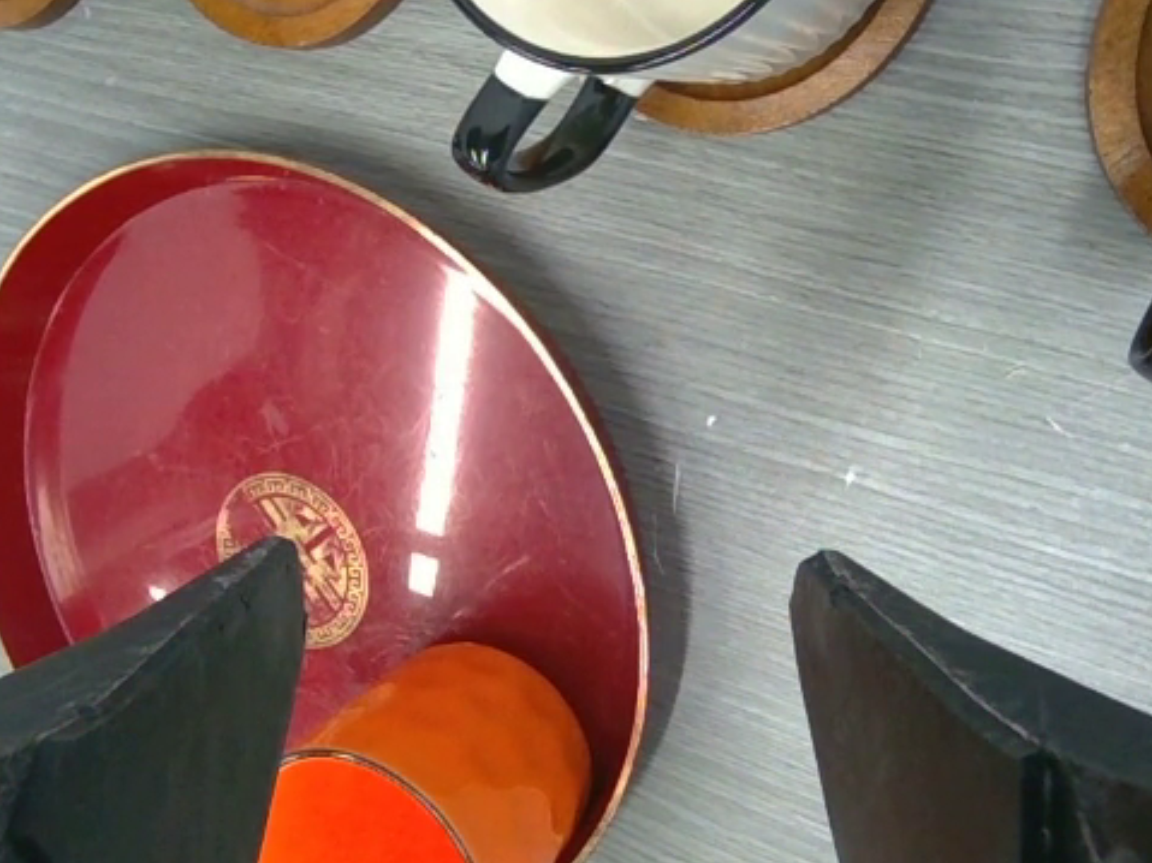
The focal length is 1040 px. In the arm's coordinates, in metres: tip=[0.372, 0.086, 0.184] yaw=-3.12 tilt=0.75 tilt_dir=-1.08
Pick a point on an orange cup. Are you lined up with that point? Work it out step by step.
Orange cup: pixel (426, 804)
Going straight down, the gripper lands at: (783, 381)
Error right in the image ≈ -0.076 m
Error up in the image ≈ -0.109 m
Image right, in the arm's axes = (cos(yaw), sin(yaw)) = (cos(-3.12), sin(-3.12)) = (-1.000, -0.022)
Image up, in the arm's axes = (-sin(yaw), cos(yaw)) = (0.022, -1.000)
Move = error right * image right + error up * image up = -0.076 * (-1.000, -0.022) + (-0.109) * (0.022, -1.000) = (0.074, 0.111) m
Goal = tip + move = (0.372, 0.086) + (0.074, 0.111) = (0.446, 0.197) m
Distance to move = sqrt(0.074^2 + 0.111^2) = 0.133 m
Lined up (within 0.02 m)? 0.133 >= 0.02, so no
